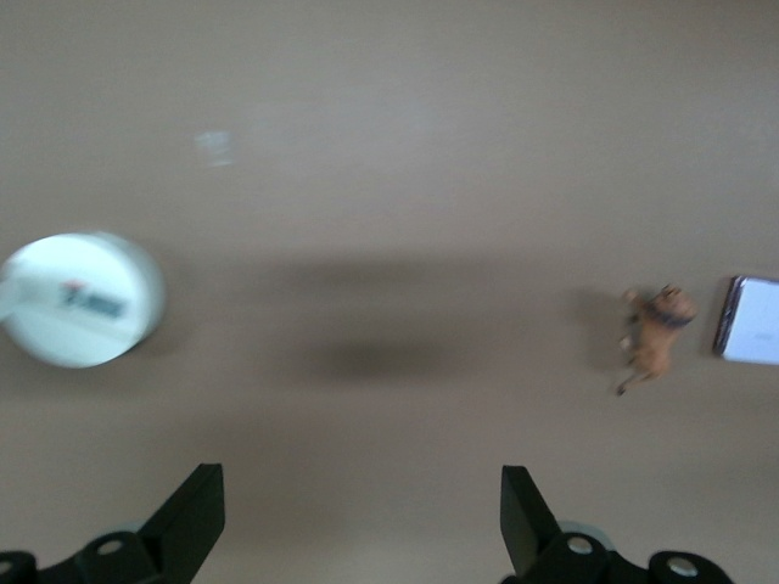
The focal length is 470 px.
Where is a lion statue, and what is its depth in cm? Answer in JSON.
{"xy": [656, 337], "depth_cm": 44.6}
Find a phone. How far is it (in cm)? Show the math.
Location: (749, 319)
Edge pixels: (744, 362), (751, 278)
Span in the image = √((751 - 744)² + (362 - 278)²) = 84 px
True span ≈ 8.9 cm
Distance from the camera = focal length · true span / span in the image = 470 · 8.9 / 84 = 49.8 cm
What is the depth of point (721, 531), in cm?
55.2
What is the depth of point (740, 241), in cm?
46.6
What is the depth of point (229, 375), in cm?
46.8
